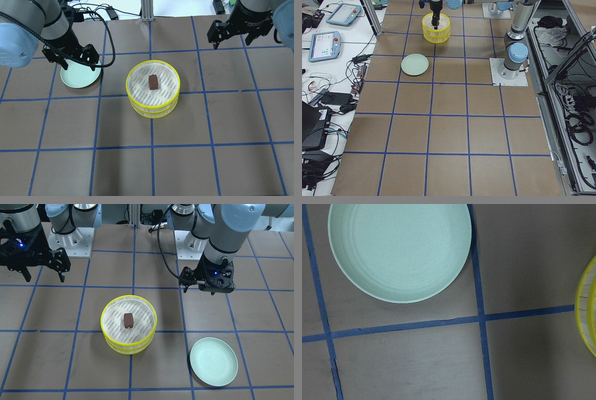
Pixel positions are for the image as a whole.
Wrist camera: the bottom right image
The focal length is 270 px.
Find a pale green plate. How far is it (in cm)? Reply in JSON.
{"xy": [398, 241], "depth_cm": 40.0}
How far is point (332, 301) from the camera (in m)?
0.416
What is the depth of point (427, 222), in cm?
39.6
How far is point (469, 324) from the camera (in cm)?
42.1
